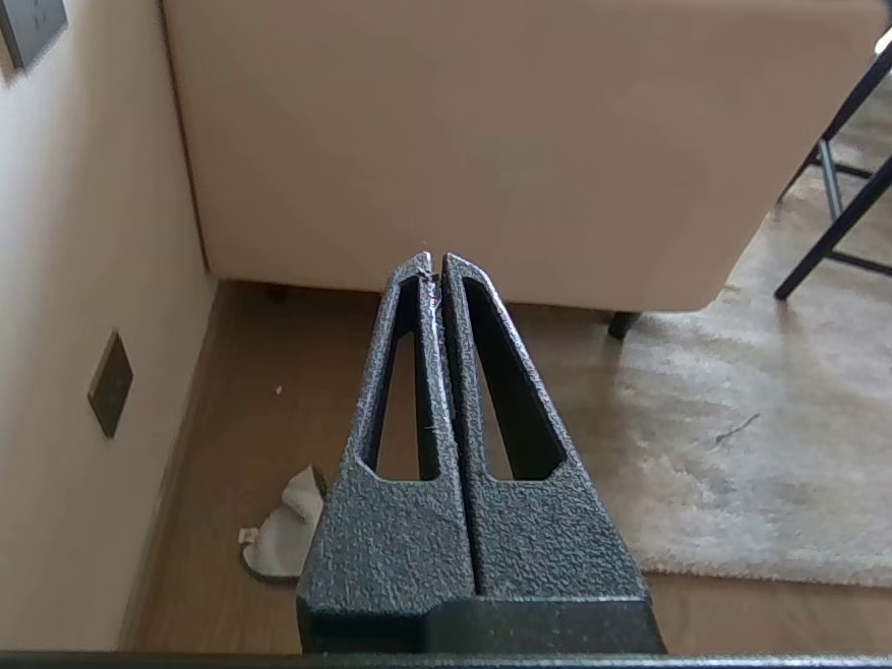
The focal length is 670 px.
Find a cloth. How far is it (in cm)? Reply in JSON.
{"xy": [287, 533], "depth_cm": 91.3}
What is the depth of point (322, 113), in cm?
84.0
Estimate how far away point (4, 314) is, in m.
0.467
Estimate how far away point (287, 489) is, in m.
0.980
